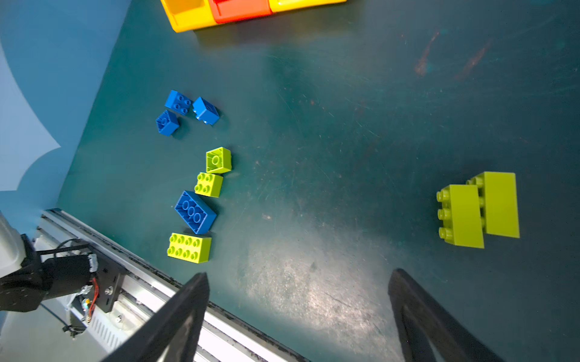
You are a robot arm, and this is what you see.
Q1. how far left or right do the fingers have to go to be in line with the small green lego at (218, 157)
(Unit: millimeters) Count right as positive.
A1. -104

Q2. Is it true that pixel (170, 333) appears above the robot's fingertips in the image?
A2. no

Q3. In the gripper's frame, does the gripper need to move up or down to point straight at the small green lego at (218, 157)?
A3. down

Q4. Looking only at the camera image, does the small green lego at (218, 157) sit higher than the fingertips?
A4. yes

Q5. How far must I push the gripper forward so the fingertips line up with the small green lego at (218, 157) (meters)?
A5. 0.218

